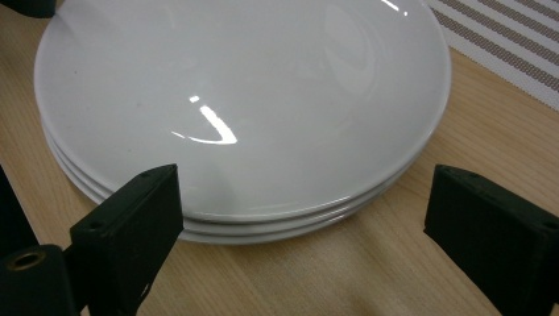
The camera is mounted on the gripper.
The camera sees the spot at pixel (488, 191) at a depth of 0.07 metres.
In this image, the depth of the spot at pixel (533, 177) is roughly 0.14 metres.
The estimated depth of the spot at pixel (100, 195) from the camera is 0.10 metres.
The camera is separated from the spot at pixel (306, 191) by 0.10 metres.
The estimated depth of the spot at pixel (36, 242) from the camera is 0.12 metres.
